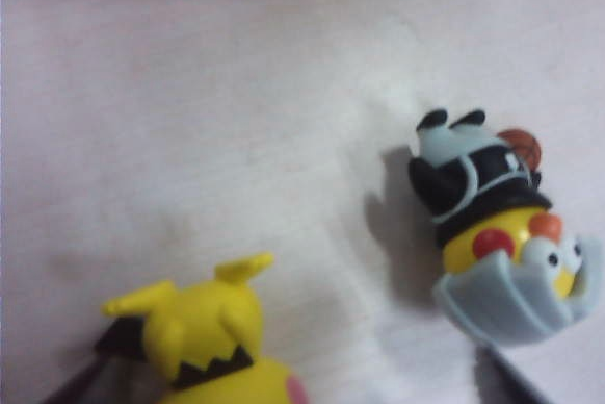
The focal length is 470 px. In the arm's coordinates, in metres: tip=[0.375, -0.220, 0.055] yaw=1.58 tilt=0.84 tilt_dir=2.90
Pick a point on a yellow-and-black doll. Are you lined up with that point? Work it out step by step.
Yellow-and-black doll: at (213, 353)
Spot straight below the gripper: (295, 362)
Error right in the picture ≈ -0.016 m
Error up in the picture ≈ 0.002 m
Picture right, in the arm's axes = (cos(yaw), sin(yaw)) = (cos(1.58), sin(1.58)) = (-0.009, 1.000)
Picture up, in the arm's axes = (-sin(yaw), cos(yaw)) = (-1.000, -0.009)
Move = error right · picture right + error up · picture up = -0.016 · (-0.009, 1.000) + 0.002 · (-1.000, -0.009) = (-0.002, -0.016) m
Target = tip + move = (0.375, -0.220) + (-0.002, -0.016) = (0.373, -0.236) m
Distance to move = √((-0.002)² + (-0.016)²) = 0.016 m
Lined up (within 0.02 m)? 0.016 < 0.02, so yes
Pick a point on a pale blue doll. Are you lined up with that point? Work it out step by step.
Pale blue doll: at (499, 235)
Spot straight below the gripper: (295, 362)
Error right in the picture ≈ 0.042 m
Error up in the picture ≈ 0.027 m
Picture right, in the arm's axes = (cos(yaw), sin(yaw)) = (cos(1.58), sin(1.58)) = (-0.009, 1.000)
Picture up, in the arm's axes = (-sin(yaw), cos(yaw)) = (-1.000, -0.009)
Move = error right · picture right + error up · picture up = 0.042 · (-0.009, 1.000) + 0.027 · (-1.000, -0.009) = (-0.027, 0.042) m
Target = tip + move = (0.375, -0.220) + (-0.027, 0.042) = (0.348, -0.178) m
Distance to move = √((-0.027)² + 0.042²) = 0.050 m
Lined up (within 0.02 m)? 0.050 ≥ 0.02, so no
